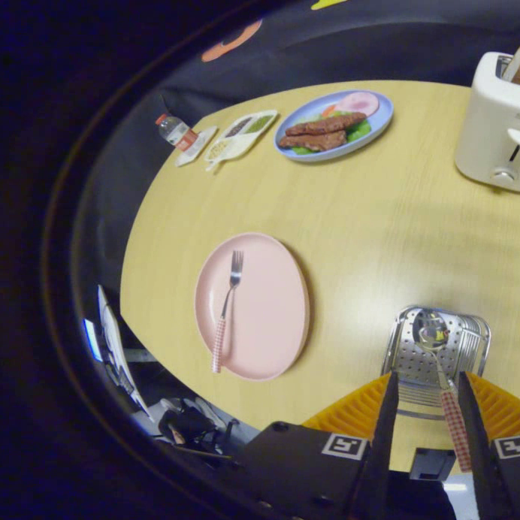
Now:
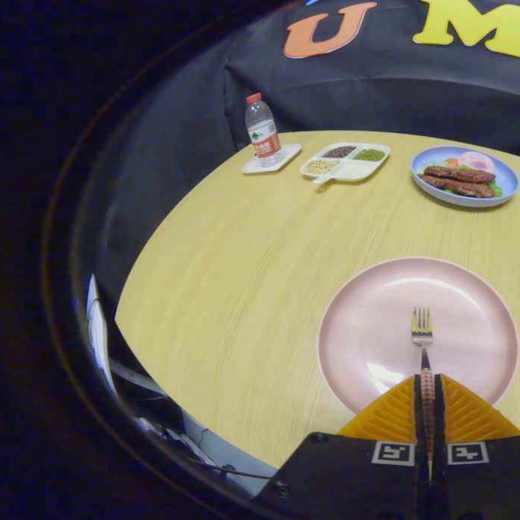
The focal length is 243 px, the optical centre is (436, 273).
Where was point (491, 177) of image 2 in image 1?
[356, 120]
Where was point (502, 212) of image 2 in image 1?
[360, 157]
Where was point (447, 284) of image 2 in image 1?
[271, 254]
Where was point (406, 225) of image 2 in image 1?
[261, 195]
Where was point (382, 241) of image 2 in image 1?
[242, 216]
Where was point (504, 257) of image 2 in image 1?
[337, 215]
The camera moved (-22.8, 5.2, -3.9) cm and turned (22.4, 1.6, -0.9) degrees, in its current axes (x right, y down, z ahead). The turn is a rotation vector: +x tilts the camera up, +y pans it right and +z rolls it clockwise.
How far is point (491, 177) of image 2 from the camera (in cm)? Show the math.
Same point in image 1: (356, 120)
Lens distortion: too large to triangulate
Depth ≈ 38.9 cm
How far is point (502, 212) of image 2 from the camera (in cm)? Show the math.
Same point in image 1: (360, 157)
Lens distortion: too large to triangulate
Depth ≈ 38.7 cm
